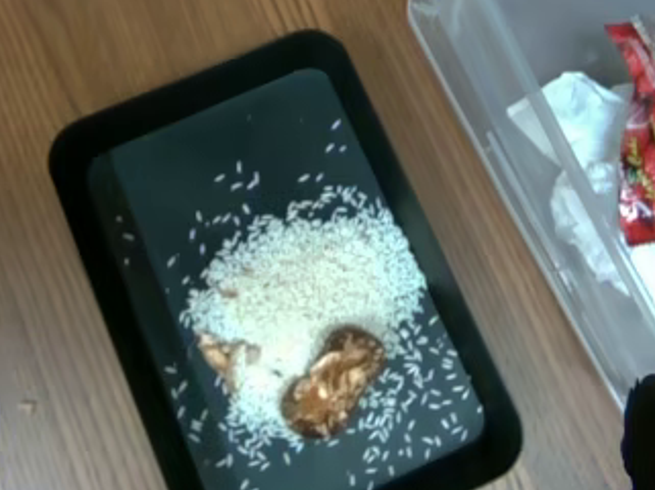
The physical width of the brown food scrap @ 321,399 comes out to 3.3 centimeters.
